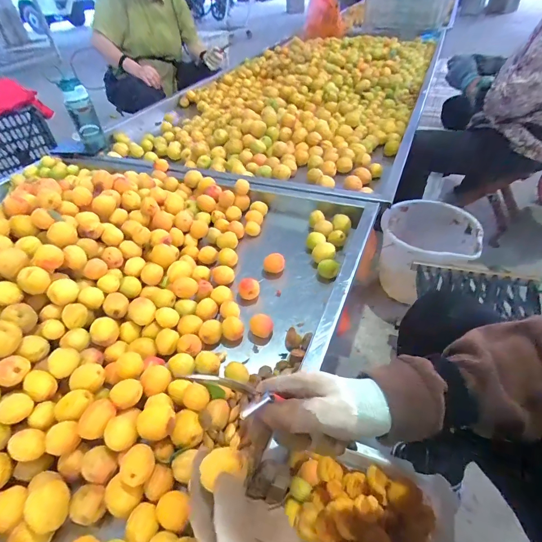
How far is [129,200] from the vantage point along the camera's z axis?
68.7 centimetres

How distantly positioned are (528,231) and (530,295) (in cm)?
63.7

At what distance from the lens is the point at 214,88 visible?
1.425 metres

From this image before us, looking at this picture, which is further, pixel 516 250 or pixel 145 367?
pixel 516 250

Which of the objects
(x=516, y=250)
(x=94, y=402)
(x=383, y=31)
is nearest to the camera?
(x=94, y=402)

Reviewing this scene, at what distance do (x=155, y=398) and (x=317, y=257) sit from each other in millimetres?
381

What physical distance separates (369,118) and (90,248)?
3.118 ft

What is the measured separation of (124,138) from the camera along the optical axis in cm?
110.8

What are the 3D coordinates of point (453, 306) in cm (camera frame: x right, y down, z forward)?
(42.4, 8.3, 76.2)

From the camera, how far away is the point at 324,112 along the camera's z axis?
1080mm

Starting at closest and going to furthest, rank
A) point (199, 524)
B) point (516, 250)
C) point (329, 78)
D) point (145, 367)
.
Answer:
1. point (199, 524)
2. point (145, 367)
3. point (516, 250)
4. point (329, 78)

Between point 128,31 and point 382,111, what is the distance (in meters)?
1.114

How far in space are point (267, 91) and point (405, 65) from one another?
29.13 inches

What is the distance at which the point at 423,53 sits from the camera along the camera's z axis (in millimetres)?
1644

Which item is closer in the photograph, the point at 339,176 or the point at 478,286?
the point at 478,286

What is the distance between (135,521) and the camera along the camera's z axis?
345 mm

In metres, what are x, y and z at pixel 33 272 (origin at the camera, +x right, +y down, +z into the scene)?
(-0.350, 0.003, 0.484)

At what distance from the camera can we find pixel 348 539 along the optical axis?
0.433m

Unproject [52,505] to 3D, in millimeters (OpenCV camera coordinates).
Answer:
(-229, 246, 345)

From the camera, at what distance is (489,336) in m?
0.349

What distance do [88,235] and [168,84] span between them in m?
1.346

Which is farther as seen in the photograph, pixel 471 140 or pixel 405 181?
pixel 405 181

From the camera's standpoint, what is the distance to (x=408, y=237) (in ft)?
3.504
